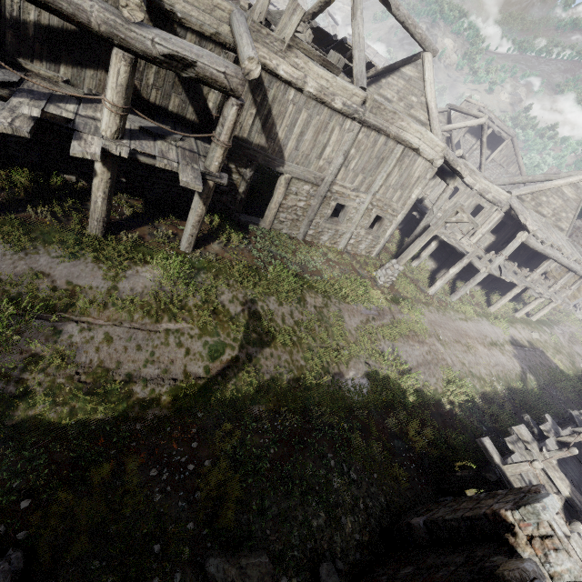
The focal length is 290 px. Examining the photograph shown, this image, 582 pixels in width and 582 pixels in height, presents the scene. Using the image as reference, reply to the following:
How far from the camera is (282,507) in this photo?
19.2 ft

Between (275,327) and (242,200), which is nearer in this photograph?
(275,327)

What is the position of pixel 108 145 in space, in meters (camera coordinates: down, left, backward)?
(-3.11, 3.91, -6.25)

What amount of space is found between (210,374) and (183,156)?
17.9 ft

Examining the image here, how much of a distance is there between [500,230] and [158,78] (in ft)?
63.9

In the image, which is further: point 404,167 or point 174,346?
point 404,167

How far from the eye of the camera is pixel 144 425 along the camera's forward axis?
18.4ft

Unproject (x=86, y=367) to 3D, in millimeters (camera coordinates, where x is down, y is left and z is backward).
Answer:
(1476, 3922, -5590)

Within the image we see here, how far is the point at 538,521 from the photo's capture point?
426 cm

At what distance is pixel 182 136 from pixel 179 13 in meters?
2.62

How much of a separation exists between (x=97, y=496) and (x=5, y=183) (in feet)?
25.8

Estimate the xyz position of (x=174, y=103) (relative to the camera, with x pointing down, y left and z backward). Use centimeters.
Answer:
(-527, 328, -817)

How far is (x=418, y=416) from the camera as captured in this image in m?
9.44

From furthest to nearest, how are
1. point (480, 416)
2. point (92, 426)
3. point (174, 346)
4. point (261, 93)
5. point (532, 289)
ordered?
point (532, 289)
point (480, 416)
point (261, 93)
point (174, 346)
point (92, 426)

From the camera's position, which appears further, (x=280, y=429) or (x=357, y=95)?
(x=357, y=95)

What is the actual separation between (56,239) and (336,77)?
915 centimetres

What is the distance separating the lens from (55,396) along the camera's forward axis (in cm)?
511

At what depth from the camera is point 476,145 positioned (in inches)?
1378

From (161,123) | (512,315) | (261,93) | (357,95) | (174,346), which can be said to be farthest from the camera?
(512,315)

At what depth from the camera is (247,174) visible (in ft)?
33.6

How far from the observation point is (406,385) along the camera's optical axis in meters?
9.61

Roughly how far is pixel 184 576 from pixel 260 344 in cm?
466

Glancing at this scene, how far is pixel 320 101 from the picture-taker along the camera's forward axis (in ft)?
30.9
